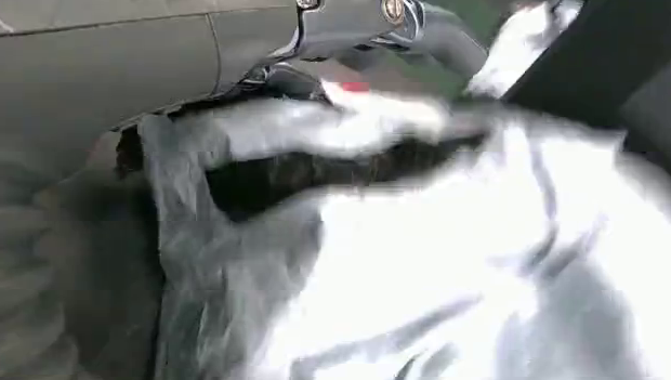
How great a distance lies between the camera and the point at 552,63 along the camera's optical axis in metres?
0.243

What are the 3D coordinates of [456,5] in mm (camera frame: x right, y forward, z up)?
(147, 552, 224)

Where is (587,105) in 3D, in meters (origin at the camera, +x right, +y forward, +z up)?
(0.137, 0.242, 0.046)

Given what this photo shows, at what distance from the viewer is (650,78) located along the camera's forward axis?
22.0cm

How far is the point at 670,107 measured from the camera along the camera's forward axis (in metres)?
0.221

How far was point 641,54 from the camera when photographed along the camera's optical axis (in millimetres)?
217

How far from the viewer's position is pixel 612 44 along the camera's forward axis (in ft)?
0.728

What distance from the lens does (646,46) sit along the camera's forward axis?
0.701ft

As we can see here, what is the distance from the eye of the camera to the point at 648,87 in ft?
0.728

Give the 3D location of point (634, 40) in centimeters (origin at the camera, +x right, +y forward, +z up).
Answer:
(14.6, 21.5, 7.3)

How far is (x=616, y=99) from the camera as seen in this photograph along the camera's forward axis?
0.233m

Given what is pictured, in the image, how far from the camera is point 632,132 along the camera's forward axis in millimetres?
236
